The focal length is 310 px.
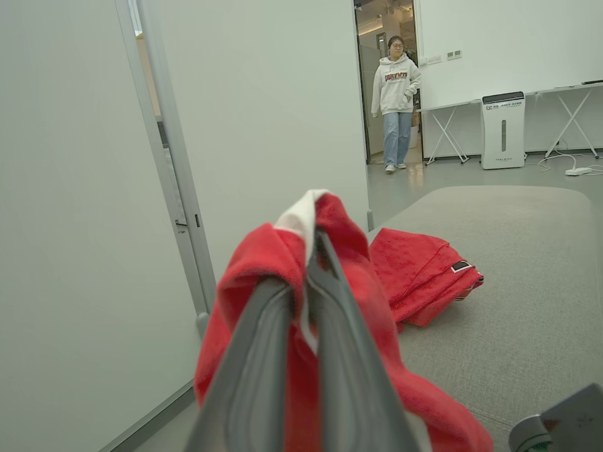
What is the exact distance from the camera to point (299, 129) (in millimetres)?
1086

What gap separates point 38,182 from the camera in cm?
52.8

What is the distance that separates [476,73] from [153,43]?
336.1 centimetres

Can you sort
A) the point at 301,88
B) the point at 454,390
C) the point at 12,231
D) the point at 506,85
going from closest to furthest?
the point at 454,390 < the point at 12,231 < the point at 301,88 < the point at 506,85

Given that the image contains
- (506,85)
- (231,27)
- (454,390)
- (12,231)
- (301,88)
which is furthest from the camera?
(506,85)

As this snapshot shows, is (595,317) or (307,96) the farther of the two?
(307,96)

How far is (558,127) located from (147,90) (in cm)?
361.1

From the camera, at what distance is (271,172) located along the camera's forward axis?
0.992m

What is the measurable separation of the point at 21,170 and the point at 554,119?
384.2 cm

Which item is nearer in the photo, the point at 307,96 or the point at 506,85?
the point at 307,96

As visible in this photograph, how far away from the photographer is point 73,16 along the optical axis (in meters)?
0.542

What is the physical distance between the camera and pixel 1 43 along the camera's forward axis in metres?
0.463

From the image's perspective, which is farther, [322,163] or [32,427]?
[322,163]

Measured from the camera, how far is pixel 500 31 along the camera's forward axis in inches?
109.73

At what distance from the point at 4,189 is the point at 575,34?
377.3cm

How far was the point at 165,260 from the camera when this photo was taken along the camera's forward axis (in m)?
0.733

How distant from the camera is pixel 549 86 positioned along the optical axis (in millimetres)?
2731

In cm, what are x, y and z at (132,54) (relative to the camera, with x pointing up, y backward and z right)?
(37.5, -63.8, -36.8)

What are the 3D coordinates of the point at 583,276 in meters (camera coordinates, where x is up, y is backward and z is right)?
(-0.087, -0.529, 0.486)

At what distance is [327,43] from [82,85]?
3.060 ft

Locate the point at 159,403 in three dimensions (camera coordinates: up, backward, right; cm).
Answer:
(-43.5, -74.2, -34.5)

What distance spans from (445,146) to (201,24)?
3.533 metres

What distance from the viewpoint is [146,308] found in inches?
27.69
